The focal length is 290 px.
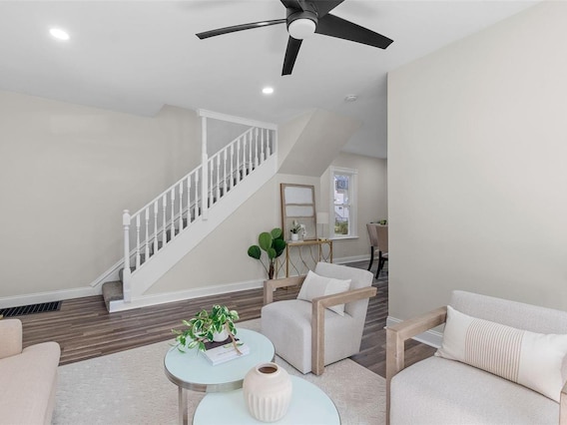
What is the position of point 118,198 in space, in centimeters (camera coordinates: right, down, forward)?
(-261, -23, 445)

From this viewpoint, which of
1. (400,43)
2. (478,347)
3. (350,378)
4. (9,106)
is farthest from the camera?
(9,106)

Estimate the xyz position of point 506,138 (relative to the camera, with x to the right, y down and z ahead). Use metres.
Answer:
(1.76, -0.59, 2.37)

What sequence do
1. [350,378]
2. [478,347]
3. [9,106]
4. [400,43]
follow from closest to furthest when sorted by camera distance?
[478,347] → [350,378] → [400,43] → [9,106]

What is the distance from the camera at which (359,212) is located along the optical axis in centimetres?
759

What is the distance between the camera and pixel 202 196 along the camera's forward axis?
4.29 m

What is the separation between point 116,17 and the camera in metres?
2.19

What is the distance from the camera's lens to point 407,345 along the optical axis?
2.79 metres

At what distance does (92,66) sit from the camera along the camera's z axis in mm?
2929

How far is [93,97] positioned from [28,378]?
3624 mm

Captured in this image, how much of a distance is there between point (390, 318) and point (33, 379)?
9.88 ft

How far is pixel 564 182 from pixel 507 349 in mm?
1394

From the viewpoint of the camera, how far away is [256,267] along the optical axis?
491cm

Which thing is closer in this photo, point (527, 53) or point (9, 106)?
point (527, 53)

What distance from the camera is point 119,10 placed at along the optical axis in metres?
2.11

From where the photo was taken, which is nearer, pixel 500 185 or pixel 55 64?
pixel 500 185

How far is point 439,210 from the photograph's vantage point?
2.78 m

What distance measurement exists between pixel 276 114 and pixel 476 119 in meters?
2.78

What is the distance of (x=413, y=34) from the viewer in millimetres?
2522

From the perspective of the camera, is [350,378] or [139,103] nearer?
[350,378]

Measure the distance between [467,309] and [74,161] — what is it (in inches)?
195

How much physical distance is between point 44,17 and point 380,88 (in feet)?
11.0

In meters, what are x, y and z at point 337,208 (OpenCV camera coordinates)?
(1.35, -0.11, 7.32)
